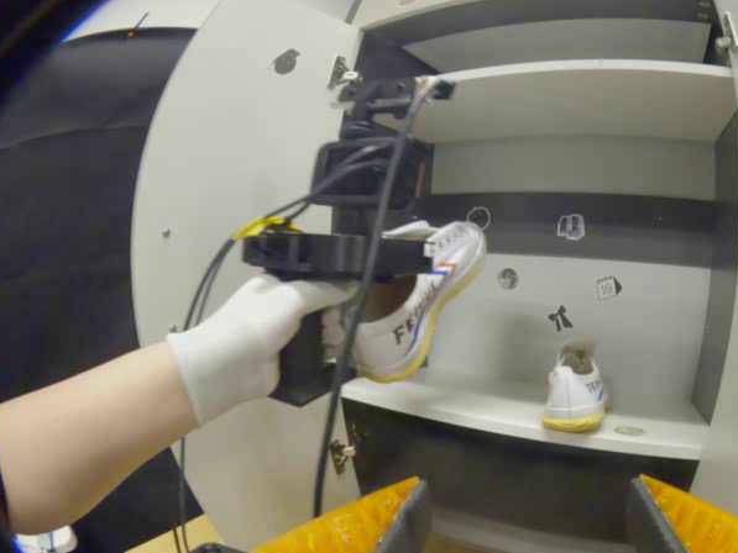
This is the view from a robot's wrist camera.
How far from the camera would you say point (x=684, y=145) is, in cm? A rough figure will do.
44
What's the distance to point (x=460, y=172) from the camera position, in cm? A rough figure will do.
68
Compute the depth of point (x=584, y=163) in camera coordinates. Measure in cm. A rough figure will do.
54
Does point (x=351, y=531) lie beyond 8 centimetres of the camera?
yes
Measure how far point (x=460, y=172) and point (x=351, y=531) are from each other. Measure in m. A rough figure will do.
0.68
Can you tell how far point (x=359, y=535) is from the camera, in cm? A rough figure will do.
10
